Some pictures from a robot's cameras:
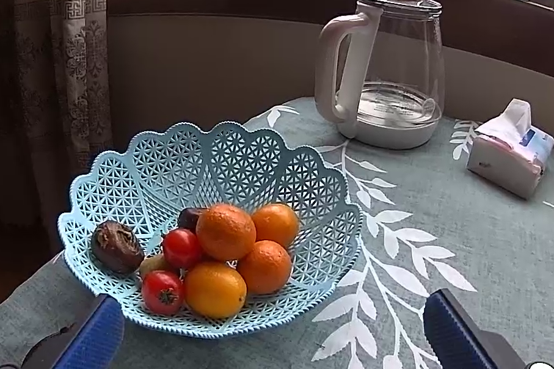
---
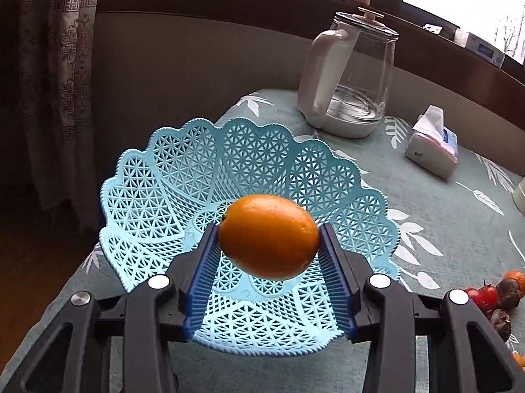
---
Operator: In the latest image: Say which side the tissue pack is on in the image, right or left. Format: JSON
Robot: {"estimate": "right"}
